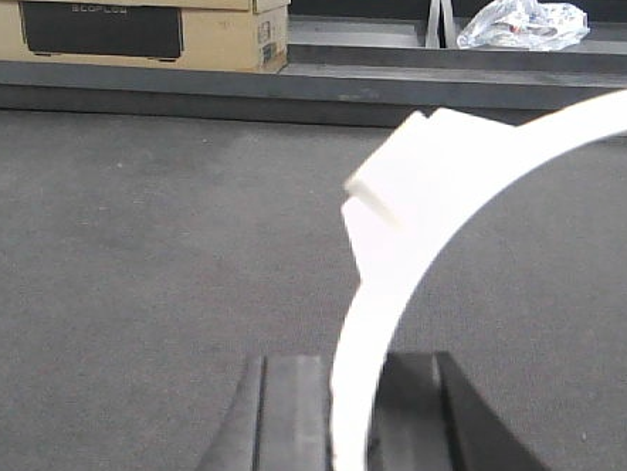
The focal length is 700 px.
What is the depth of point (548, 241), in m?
0.785
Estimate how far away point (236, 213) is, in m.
0.833
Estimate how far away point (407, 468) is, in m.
0.085
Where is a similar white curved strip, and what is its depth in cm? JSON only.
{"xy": [448, 161], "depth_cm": 11.9}
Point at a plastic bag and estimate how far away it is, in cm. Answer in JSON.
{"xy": [517, 21], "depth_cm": 175.0}
